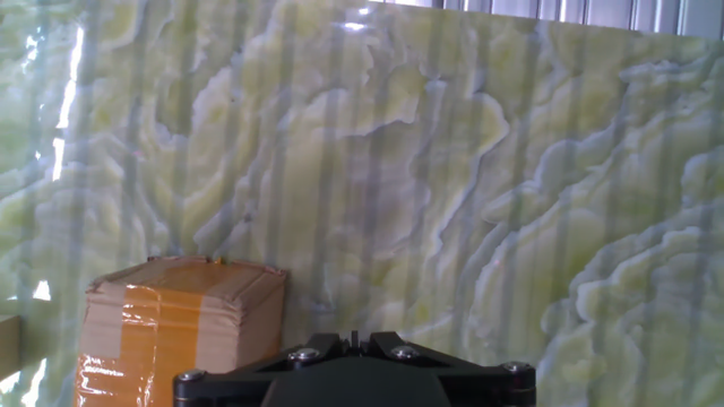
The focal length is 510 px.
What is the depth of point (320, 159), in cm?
41.4
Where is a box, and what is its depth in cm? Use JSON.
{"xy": [170, 328], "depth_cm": 30.2}
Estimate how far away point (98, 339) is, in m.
0.30
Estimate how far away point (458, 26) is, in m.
0.41
